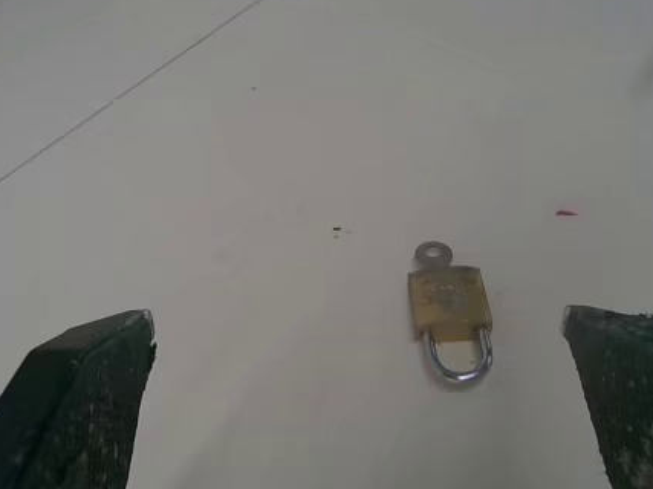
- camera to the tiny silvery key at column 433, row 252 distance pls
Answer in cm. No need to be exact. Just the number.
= 21
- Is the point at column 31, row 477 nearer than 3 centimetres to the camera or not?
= no
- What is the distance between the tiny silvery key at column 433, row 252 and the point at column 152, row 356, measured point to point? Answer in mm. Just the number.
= 126
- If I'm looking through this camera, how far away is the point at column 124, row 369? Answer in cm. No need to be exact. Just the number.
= 9
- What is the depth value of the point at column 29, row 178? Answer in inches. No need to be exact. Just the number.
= 11
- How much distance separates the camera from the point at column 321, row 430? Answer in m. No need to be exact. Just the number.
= 0.17
